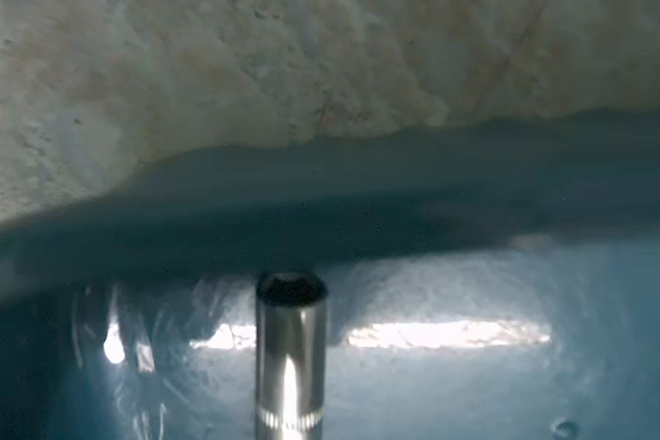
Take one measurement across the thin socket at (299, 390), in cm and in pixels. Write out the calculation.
True span ~ 1.5 cm
Edge pixels: (255, 390), (323, 390)
Span in pixels = 323 - 255 = 68 px
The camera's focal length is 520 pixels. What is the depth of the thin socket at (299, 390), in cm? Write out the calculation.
Depth = focal length * true span / span in pixels = 520 * 1.5 / 68 = 11.5 cm
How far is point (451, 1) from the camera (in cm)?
9.6
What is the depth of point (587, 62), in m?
0.098
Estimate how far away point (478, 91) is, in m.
0.101
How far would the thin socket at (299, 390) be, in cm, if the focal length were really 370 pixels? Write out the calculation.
Depth = focal length * true span / span in pixels = 370 * 1.5 / 68 = 8.2 cm
